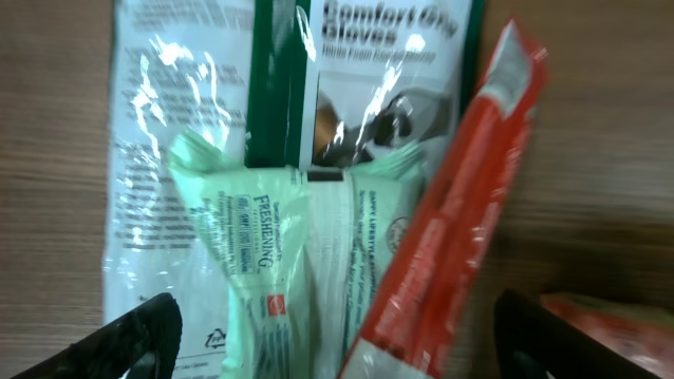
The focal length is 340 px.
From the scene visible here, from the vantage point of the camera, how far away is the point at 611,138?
13.7cm

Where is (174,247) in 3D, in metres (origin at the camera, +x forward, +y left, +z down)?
(0.127, 0.060, 0.022)

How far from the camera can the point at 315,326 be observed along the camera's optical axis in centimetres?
9.7

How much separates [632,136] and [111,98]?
8.43 inches

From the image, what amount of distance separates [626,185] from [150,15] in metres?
0.199

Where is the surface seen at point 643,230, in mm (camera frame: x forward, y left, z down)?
(139, -126, 17)

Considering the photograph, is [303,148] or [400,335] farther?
[303,148]

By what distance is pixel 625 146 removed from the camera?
0.449 feet

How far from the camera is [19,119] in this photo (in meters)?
0.144

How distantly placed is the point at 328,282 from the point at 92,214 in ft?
0.373

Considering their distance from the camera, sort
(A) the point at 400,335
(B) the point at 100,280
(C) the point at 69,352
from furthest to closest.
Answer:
1. (B) the point at 100,280
2. (A) the point at 400,335
3. (C) the point at 69,352

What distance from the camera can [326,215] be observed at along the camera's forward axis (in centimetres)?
9.7

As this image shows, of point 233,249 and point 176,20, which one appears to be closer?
point 233,249

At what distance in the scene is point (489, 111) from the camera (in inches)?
4.37

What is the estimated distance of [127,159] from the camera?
0.128 m

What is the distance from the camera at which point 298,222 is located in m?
0.097

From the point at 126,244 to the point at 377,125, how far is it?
0.343 feet

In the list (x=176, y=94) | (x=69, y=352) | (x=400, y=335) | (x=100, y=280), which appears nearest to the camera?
(x=69, y=352)

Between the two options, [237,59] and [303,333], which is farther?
[237,59]

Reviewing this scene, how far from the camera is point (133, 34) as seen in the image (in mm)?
127

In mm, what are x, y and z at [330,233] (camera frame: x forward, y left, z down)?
(97, 2, 13)

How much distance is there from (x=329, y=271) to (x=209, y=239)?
0.036m

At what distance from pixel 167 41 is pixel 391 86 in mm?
85
